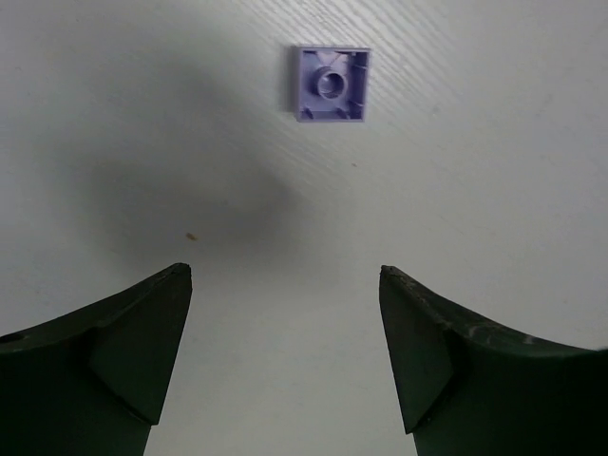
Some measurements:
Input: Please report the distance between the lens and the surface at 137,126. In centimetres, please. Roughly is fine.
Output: 18 cm.
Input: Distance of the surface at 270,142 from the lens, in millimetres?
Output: 197 mm.
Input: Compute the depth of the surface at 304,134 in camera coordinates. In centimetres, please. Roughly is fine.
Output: 20 cm.
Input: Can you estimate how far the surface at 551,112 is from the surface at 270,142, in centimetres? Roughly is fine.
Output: 16 cm.
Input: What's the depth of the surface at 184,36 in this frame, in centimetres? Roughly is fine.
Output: 17 cm.
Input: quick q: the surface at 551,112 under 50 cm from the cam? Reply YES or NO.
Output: YES.
